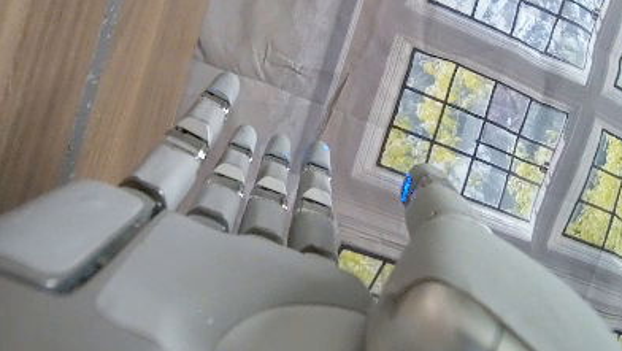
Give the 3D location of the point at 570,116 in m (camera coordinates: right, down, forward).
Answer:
(0.394, -0.085, 0.571)

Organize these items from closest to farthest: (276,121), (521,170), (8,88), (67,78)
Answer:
1. (8,88)
2. (67,78)
3. (276,121)
4. (521,170)

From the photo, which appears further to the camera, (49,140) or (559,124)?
(559,124)

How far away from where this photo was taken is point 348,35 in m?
0.492

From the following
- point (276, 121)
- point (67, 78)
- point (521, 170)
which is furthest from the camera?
point (521, 170)

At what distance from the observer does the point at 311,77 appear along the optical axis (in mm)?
490

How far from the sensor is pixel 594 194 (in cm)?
59.6

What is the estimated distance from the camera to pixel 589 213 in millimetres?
598

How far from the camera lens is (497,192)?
553 mm

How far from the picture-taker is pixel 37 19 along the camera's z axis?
0.149 m

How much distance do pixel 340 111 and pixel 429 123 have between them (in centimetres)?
13.0

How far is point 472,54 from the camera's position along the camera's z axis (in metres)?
0.523

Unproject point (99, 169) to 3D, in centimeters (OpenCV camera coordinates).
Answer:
(-16.7, -0.5, 26.5)

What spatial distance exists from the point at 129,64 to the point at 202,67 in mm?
217

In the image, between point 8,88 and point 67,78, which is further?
point 67,78

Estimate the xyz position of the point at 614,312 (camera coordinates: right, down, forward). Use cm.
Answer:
(50.7, 21.0, 65.0)

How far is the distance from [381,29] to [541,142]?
0.295 meters

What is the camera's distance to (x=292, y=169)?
49.2cm

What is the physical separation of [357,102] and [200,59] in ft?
0.744

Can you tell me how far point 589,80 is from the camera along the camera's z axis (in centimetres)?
57.3

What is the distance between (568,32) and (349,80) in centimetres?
34.7

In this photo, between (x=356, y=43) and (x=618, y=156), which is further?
(x=618, y=156)

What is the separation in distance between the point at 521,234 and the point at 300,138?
1.206ft
